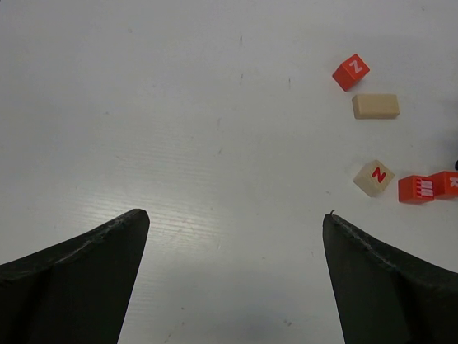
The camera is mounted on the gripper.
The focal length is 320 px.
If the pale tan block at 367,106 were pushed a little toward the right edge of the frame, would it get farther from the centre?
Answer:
yes
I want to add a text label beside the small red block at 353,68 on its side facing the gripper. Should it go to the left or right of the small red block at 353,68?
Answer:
left
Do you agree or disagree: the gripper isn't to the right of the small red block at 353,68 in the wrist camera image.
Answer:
agree
